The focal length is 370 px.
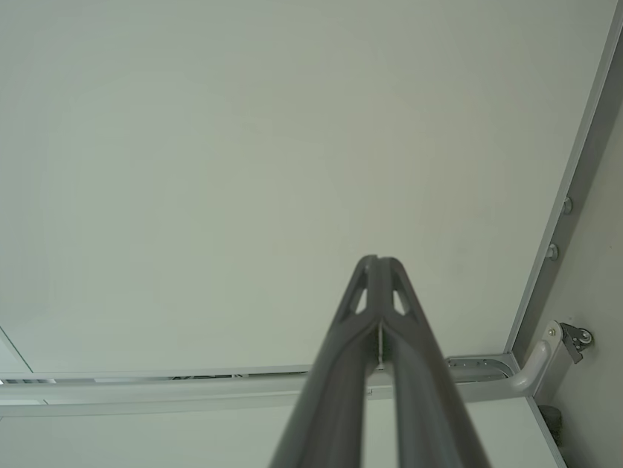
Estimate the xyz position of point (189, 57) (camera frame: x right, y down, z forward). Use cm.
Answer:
(-17.9, -26.1, 57.0)

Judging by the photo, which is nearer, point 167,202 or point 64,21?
point 64,21

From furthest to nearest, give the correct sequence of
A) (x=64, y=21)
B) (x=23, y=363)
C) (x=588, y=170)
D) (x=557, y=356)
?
1. (x=23, y=363)
2. (x=557, y=356)
3. (x=588, y=170)
4. (x=64, y=21)

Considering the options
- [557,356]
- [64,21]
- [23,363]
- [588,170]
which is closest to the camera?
[64,21]

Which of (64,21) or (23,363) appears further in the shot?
(23,363)

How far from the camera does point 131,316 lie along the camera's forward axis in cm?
84.7

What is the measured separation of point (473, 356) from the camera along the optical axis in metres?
0.88

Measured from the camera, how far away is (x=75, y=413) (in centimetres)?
82.7

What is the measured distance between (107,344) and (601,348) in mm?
1049

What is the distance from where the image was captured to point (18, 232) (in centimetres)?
73.8

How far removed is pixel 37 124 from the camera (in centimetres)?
63.0

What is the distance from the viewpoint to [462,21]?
1.672 feet

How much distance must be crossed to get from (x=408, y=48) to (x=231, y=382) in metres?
0.77

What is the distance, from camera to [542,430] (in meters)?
0.68

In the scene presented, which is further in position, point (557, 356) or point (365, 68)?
point (557, 356)

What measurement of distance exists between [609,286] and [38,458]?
1.13m

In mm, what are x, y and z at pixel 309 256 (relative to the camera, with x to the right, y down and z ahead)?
(-3, 46, 745)

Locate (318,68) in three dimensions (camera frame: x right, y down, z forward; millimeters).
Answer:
(12, -253, 564)

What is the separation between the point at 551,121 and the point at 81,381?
1.17m

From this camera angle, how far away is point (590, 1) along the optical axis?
18.69 inches

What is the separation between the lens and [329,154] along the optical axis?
63.4 centimetres

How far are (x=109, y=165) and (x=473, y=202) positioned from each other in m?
0.65

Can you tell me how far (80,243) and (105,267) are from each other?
0.06 meters
